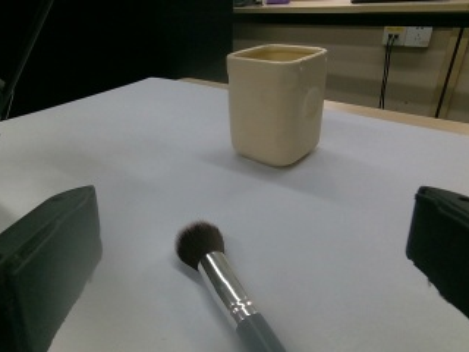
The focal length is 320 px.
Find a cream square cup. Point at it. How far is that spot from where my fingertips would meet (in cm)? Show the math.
Where the fingertips would meet: pixel (248, 193), depth ≈ 11.2 cm
Cream square cup: pixel (276, 103), depth ≈ 29.3 cm
Forward = object depth - fingertip depth = 29.3 - 11.2 = 18.1 cm
Right of the fingertips ≈ 3.9 cm
Down from the fingertips ≈ -7.2 cm
Total distance = sqrt(forward^2 + right^2 + down^2) = sqrt(18.1^2 + 3.9^2 + (-7.2)^2) = 19.9 cm
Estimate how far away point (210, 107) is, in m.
0.517
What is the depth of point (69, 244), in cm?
7.3
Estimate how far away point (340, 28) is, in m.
1.400
